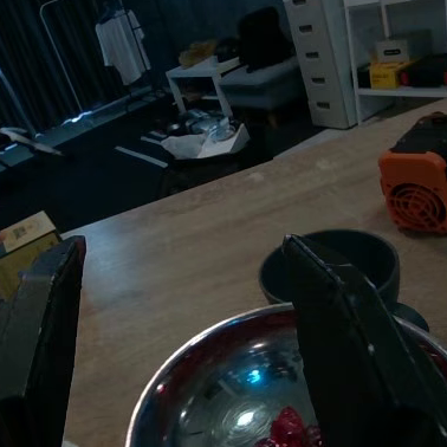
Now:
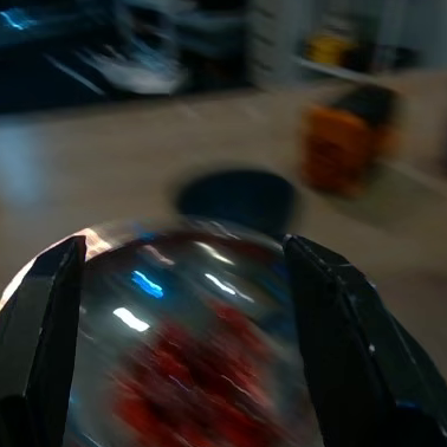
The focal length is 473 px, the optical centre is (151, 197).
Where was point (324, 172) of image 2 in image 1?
[411, 212]
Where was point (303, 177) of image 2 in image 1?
[389, 221]
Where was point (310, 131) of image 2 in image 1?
[384, 176]
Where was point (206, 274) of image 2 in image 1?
hidden
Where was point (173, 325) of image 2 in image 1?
[286, 411]
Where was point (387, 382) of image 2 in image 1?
on the gripper
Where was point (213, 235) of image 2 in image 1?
hidden
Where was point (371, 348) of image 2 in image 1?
on the gripper
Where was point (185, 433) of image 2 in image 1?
out of view
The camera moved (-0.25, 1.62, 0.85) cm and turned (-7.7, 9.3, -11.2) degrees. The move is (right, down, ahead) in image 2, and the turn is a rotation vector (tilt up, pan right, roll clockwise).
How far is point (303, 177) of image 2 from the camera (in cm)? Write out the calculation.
Same point in image 1: (389, 221)
Lens distortion: small
Corrected for the turn = (389, 221) rotated by (7.7, -9.3, 11.2) degrees = (297, 194)
Disparity in y = 194 - 177 = 17 px
Pixels from centre = 194 - 197 = -3 px
Depth = (focal length * move down - pixels from centre * move ahead) / disparity = (473 * 1.62 - (-3) * 0.85) / 17 = (766.26 - (-2.55)) / 17 = 768.81 / 17 = 45.2 cm
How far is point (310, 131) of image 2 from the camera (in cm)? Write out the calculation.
Same point in image 1: (384, 176)
Lens distortion: small
Corrected for the turn = (384, 176) rotated by (7.7, -9.3, 11.2) degrees = (302, 151)
Disparity in y = 151 - 131 = 20 px
Pixels from centre = 151 - 197 = -46 px
Depth = (focal length * move down - pixels from centre * move ahead) / disparity = (473 * 1.62 - (-46) * 0.85) / 20 = (766.26 - (-39.1)) / 20 = 805.36 / 20 = 40.3 cm
